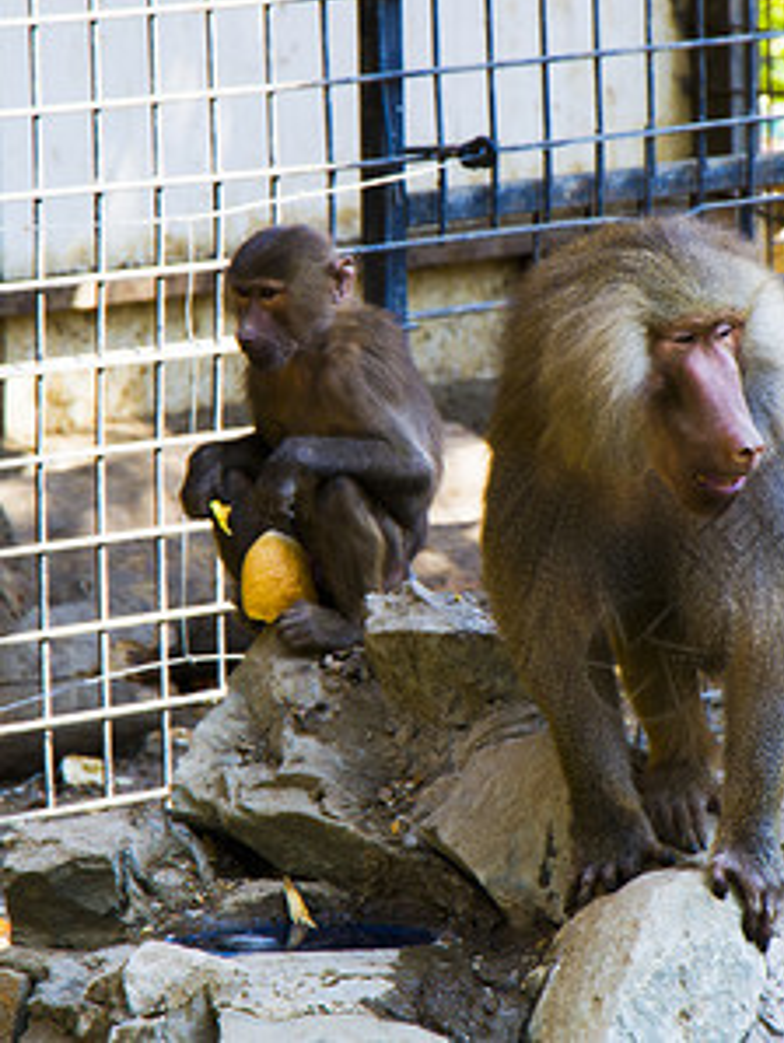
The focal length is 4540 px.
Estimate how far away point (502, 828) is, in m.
7.852
